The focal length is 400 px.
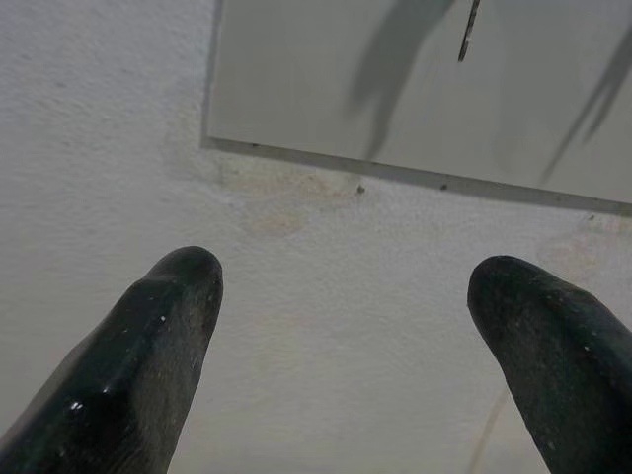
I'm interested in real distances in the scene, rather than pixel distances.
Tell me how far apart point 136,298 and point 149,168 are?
16.0 centimetres

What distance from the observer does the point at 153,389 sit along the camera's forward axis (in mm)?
64

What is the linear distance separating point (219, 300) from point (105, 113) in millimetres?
148

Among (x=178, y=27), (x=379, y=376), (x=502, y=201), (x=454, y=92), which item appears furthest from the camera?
(x=379, y=376)

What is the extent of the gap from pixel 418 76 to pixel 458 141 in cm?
4.6

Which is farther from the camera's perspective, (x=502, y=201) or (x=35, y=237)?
(x=502, y=201)

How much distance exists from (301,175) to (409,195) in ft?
0.221

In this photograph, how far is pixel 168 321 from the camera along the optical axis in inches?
2.70

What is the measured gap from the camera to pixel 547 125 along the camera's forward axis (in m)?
0.235

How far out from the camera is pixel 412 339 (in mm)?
302

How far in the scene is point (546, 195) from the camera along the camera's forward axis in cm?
26.0

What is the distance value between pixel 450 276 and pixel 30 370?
11.25 inches

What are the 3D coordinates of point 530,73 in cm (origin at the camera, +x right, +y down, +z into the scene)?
(11.4, -8.9, 21.9)

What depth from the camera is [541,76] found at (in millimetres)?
221

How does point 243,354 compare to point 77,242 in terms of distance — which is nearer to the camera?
point 77,242

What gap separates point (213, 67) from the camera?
0.196 meters

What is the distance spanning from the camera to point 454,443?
0.368 metres

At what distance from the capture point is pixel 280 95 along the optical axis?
20.5 centimetres

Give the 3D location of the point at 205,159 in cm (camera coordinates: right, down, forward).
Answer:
(-6.2, -4.1, 21.6)

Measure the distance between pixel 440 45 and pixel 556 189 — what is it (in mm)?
123

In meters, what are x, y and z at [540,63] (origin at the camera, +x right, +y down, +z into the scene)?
(0.119, -0.093, 0.217)

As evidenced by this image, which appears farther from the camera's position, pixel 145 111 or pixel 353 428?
pixel 353 428

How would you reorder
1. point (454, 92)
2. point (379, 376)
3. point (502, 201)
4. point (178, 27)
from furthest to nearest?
point (379, 376), point (502, 201), point (454, 92), point (178, 27)
